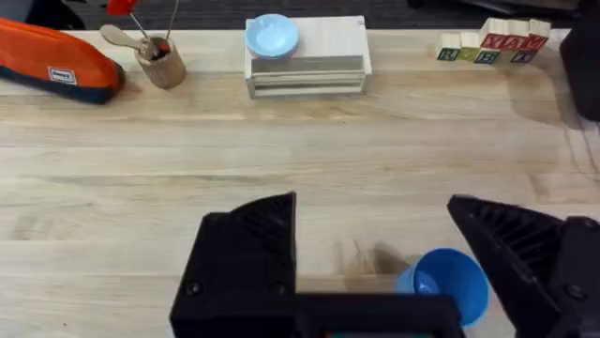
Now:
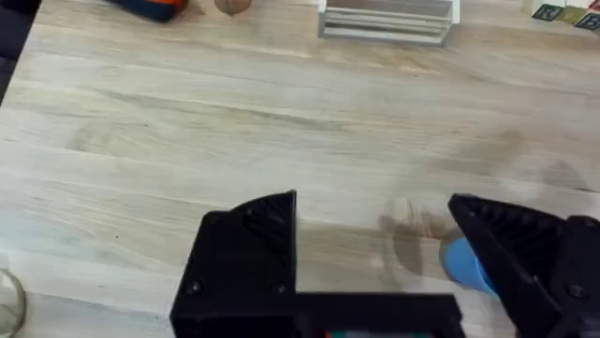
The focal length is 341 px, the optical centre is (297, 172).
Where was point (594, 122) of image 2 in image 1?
[507, 142]
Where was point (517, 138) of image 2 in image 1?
[443, 166]
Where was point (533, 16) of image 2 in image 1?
[438, 58]
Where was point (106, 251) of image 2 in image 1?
out of view
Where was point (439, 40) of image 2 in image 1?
[359, 89]
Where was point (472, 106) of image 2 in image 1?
[398, 143]
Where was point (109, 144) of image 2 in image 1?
[52, 229]
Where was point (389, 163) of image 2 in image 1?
[331, 207]
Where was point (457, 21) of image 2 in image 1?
[369, 71]
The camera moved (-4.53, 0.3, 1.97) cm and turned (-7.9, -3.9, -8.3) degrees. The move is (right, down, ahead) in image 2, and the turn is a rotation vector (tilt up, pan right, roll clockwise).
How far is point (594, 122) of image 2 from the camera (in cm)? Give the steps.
In image 1: (507, 142)
Lens distortion: small
With the camera's turn undone = (507, 142) rotated by (7.9, 3.9, 8.3) degrees = (550, 126)
Parallax in x = 550 - 594 = -44 px
Pixels from centre = 550 - 297 = 253 px
Depth = (focal length * move right - pixels from centre * move ahead) / parallax = (341 * (-4.53) - 253 * 1.97) / (-44) = (-1544.73 - 498.41) / (-44) = -2043.14 / (-44) = 46.4 cm
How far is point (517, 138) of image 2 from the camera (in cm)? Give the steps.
In image 1: (443, 166)
Lens distortion: small
With the camera's turn undone = (443, 166) rotated by (7.9, 3.9, 8.3) degrees = (475, 142)
Parallax in x = 475 - 517 = -42 px
Pixels from centre = 475 - 297 = 178 px
Depth = (focal length * move right - pixels from centre * move ahead) / parallax = (341 * (-4.53) - 178 * 1.97) / (-42) = (-1544.73 - 350.66) / (-42) = -1895.39 / (-42) = 45.1 cm
